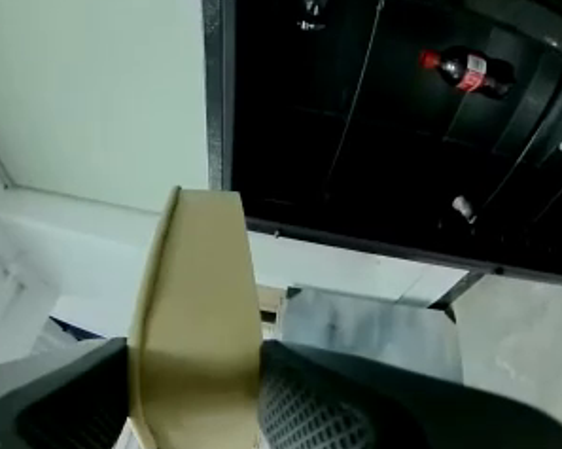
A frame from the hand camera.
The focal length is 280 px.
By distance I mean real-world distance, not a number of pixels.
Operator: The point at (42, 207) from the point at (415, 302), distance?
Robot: 208.8 centimetres
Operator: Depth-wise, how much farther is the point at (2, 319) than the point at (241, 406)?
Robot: 150.1 centimetres
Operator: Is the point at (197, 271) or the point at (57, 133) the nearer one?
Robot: The point at (197, 271)
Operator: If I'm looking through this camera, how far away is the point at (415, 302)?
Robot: 140.4 centimetres
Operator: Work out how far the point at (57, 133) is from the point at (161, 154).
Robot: 54.9 centimetres
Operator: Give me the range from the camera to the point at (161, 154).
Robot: 107.9 centimetres
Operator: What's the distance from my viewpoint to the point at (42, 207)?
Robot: 126.6 centimetres
